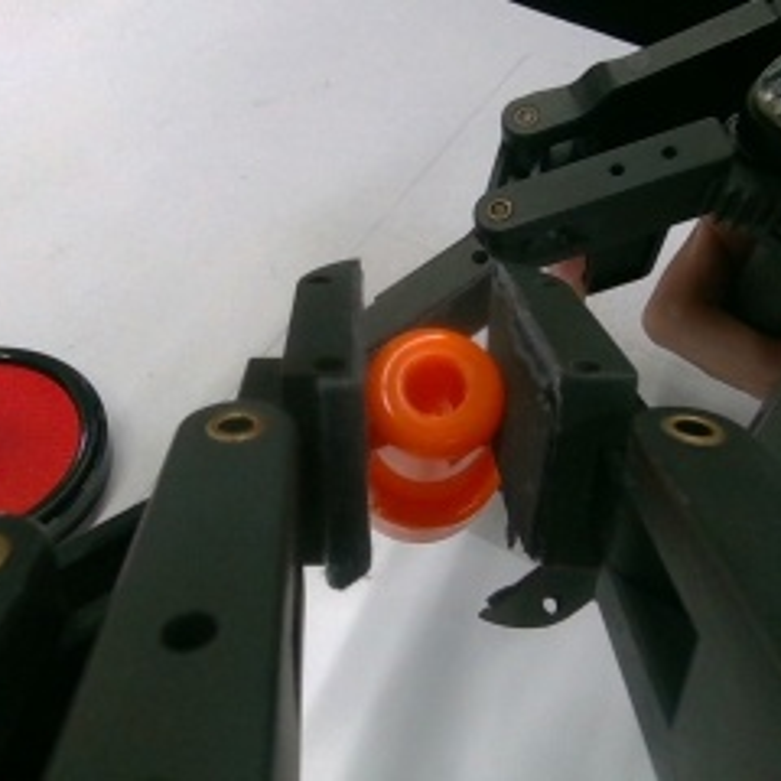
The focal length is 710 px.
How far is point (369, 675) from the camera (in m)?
0.178
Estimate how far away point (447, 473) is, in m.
0.108
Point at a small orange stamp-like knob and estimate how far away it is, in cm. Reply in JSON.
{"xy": [437, 395], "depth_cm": 10.7}
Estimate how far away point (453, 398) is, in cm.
10.6
